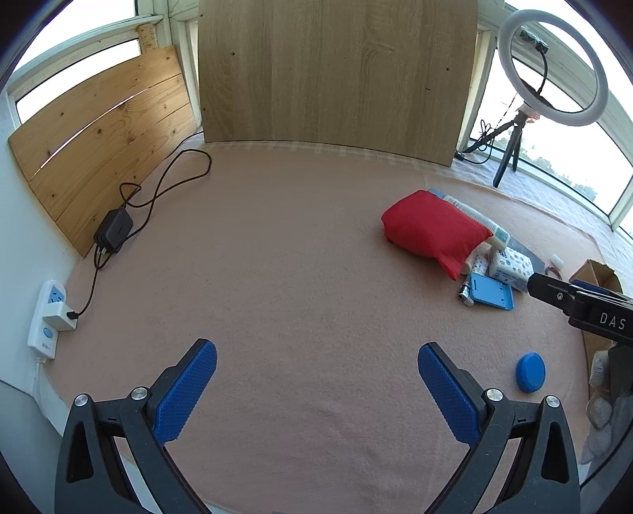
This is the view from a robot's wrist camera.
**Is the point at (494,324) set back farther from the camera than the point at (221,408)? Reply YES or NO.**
YES

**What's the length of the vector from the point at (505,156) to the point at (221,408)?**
approx 0.641 m

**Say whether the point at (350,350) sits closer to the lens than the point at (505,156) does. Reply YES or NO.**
YES

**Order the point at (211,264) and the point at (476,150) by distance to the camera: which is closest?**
The nearer one is the point at (211,264).

